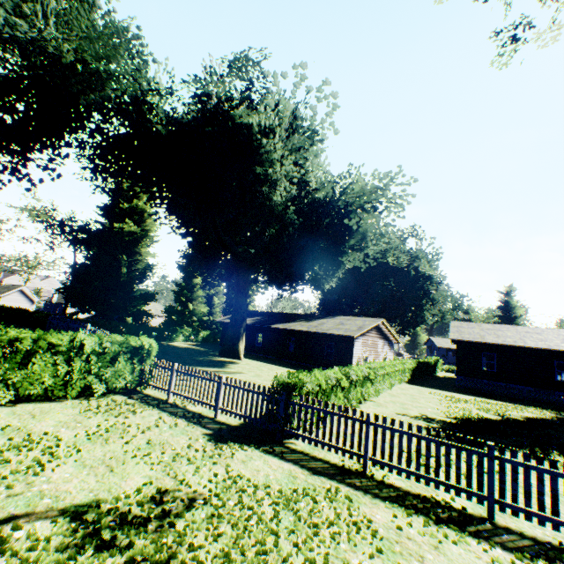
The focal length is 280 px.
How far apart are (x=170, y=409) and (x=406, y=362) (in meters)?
21.8

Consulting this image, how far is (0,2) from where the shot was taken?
8.12m

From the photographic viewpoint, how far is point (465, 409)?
54.2 ft

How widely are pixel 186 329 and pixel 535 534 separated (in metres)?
39.5

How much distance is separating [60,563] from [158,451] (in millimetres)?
3266

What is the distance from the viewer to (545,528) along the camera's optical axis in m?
5.51

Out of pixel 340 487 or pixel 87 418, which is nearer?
pixel 340 487

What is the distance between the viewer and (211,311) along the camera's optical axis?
47.3 metres

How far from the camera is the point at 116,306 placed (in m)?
39.0

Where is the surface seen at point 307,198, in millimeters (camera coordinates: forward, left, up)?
(24000, -2138, 7088)

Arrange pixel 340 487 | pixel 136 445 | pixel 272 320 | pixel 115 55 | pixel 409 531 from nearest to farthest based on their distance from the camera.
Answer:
pixel 409 531
pixel 340 487
pixel 136 445
pixel 115 55
pixel 272 320

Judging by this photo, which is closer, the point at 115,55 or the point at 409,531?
the point at 409,531

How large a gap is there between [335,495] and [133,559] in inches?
145

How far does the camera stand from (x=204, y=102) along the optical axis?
70.9ft

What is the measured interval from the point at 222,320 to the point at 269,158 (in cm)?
2391

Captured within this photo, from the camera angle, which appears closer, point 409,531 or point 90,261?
point 409,531

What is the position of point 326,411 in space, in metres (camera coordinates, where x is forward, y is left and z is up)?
(7.72, -1.22, -3.56)

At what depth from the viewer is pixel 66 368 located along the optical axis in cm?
927

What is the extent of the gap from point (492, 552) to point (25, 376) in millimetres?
11773

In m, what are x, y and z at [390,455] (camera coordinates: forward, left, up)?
(6.77, -2.61, -4.15)

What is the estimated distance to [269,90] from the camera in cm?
2325

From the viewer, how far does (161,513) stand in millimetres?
4574

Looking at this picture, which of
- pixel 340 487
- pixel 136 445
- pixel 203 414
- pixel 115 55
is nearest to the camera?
pixel 340 487
